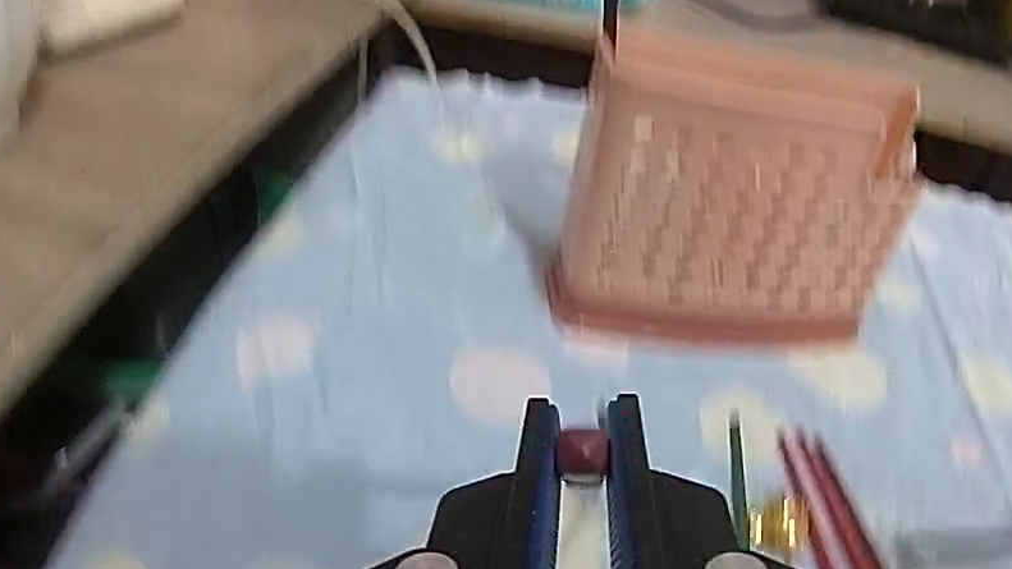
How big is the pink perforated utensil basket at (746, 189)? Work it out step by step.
Actual span ≈ 15.8 cm
Opposite edges: (713, 343), (767, 55)
Span in the image = √((767 - 713)² + (343 - 55)²) = 293 px
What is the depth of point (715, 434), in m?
0.368
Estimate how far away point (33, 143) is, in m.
0.392
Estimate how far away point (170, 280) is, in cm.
40.5
